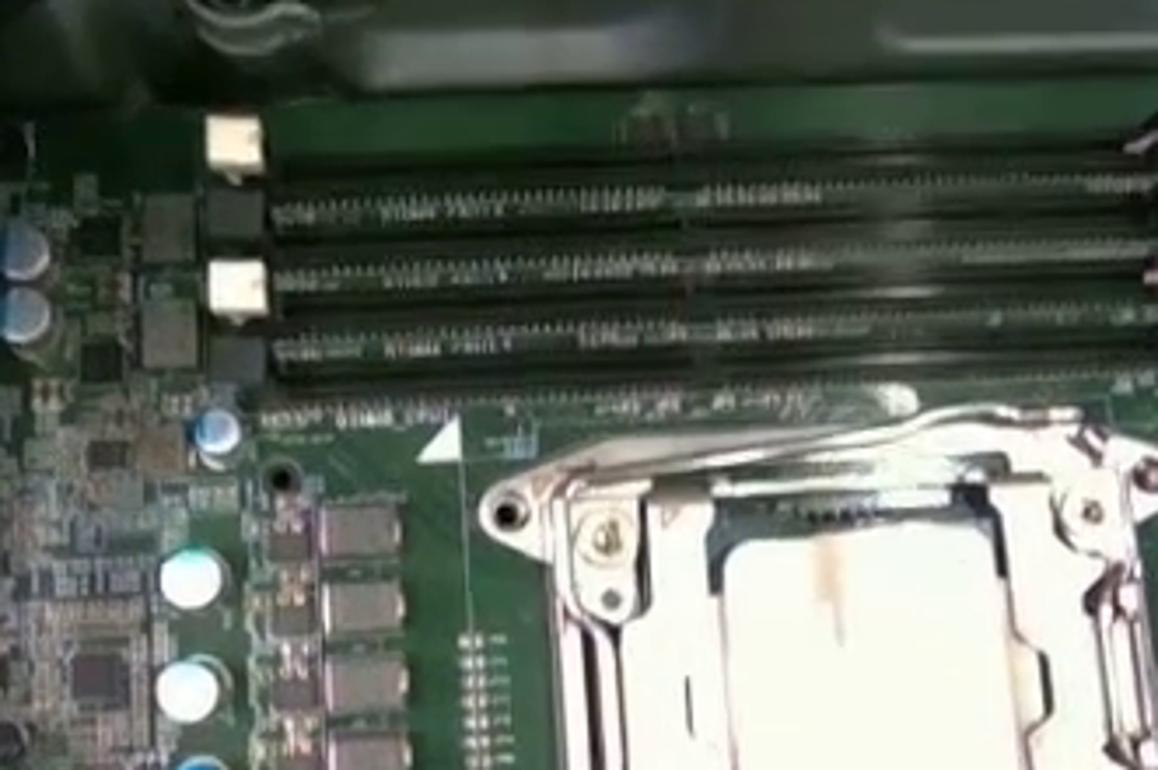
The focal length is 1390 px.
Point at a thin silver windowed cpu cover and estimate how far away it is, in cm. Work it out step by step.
Location: (1082, 572)
Opposite edges: (560, 729), (1147, 664)
Apparent size = √((1147 − 560)² + (729 − 664)²) = 591 px
Actual size ≈ 8.3 cm
Depth = focal length × actual size ÷ apparent size = 1390 × 8.3 ÷ 591 = 19.5 cm
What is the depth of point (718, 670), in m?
0.189
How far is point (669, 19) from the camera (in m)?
0.198
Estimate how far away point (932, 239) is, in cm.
20.6
